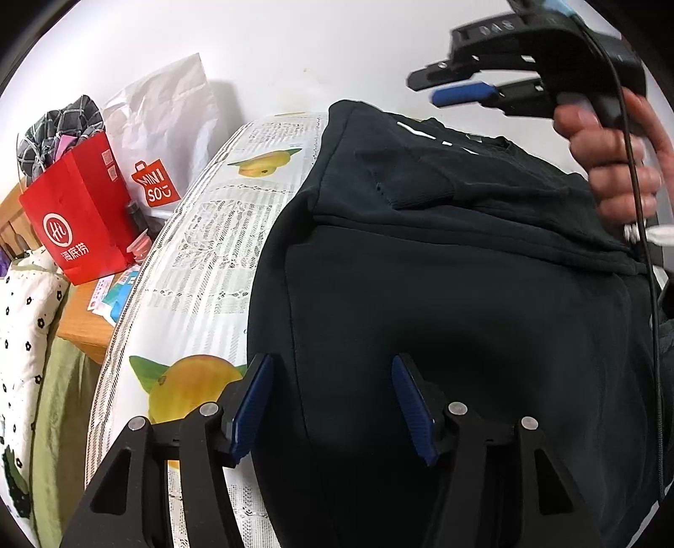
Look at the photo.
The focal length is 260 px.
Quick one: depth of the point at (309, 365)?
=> About 114 mm
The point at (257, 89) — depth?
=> About 359 mm
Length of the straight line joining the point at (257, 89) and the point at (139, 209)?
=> About 321 mm
